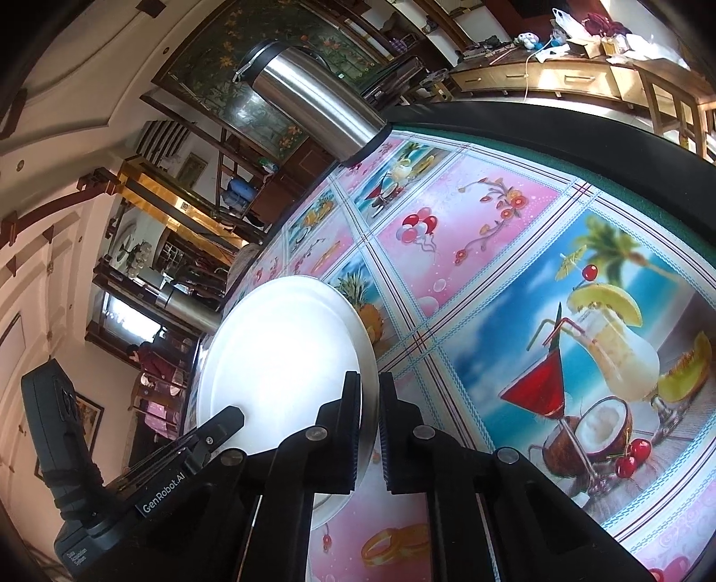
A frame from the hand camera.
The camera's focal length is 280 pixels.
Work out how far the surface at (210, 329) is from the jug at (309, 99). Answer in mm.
580 mm
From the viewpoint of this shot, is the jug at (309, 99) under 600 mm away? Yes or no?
yes
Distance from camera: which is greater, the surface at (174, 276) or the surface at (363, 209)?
the surface at (174, 276)
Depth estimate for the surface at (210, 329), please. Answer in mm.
636 mm
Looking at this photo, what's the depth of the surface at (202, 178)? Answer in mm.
4571 mm
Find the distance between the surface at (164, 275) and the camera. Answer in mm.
4922 mm
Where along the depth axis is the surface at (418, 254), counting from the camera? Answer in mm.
206 mm
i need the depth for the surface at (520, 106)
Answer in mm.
193 mm
